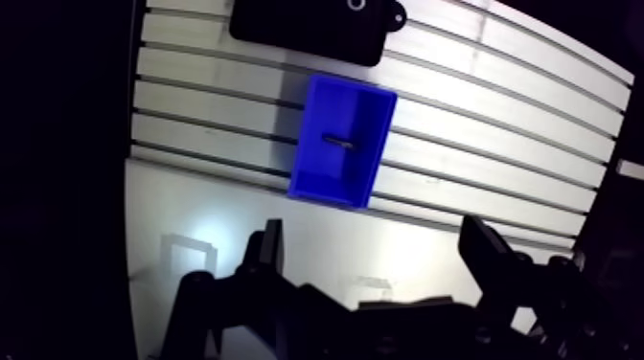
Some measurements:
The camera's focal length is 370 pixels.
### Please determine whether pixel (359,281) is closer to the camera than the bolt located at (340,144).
Nope

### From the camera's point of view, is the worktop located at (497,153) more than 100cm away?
Nope

